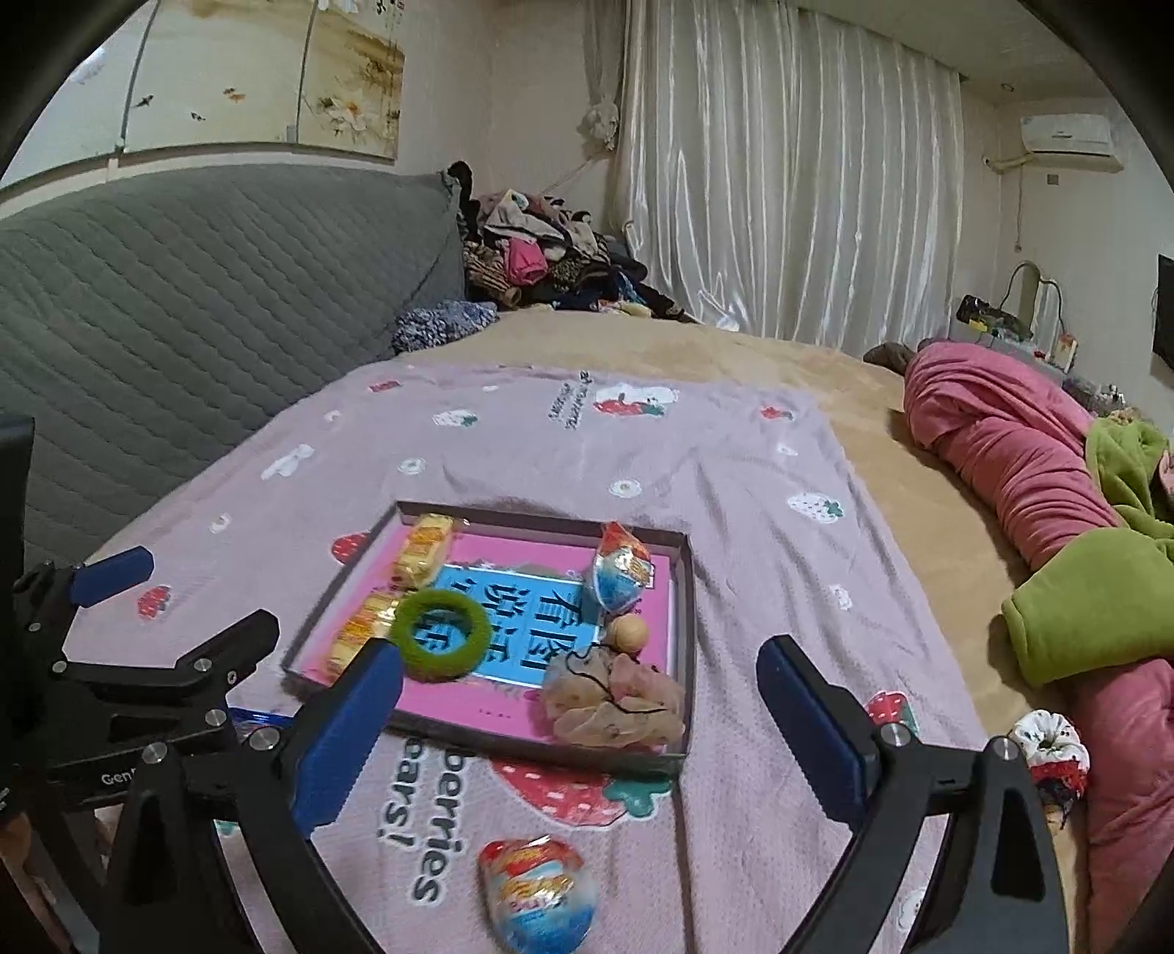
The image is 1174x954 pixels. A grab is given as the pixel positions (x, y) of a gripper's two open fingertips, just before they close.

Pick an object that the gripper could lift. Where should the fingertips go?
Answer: [[386, 549], [454, 577]]

